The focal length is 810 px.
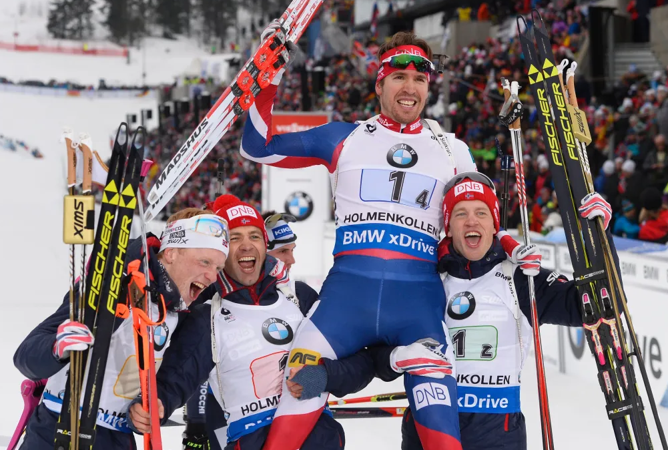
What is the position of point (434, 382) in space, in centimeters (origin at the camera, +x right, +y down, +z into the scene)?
(37, 58, 297)

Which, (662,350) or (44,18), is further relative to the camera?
(44,18)

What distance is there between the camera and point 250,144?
367 cm

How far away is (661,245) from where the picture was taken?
241 inches

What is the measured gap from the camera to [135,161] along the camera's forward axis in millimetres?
2608

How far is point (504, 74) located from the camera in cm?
1443

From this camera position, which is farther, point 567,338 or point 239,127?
point 239,127

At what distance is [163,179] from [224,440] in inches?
61.1

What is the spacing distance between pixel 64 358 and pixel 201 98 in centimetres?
2116

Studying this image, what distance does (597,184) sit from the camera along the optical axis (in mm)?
9795

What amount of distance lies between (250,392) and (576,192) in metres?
1.50

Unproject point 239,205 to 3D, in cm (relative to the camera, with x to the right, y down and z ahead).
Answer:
(-40, -8, 340)

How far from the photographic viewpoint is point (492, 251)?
3.27m

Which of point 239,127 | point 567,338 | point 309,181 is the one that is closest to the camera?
point 567,338

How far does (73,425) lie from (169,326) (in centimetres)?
54

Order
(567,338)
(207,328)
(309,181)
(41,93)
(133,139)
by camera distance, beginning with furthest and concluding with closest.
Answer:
(41,93) → (309,181) → (567,338) → (207,328) → (133,139)

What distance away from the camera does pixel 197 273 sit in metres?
2.94

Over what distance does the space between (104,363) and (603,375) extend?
1.86 meters

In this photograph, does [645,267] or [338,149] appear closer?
[338,149]

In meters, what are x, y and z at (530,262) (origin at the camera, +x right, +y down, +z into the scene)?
(0.76, 0.15, 3.10)

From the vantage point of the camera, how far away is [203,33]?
118 ft

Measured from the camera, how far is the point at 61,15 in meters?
37.1

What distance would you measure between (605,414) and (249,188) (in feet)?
42.1
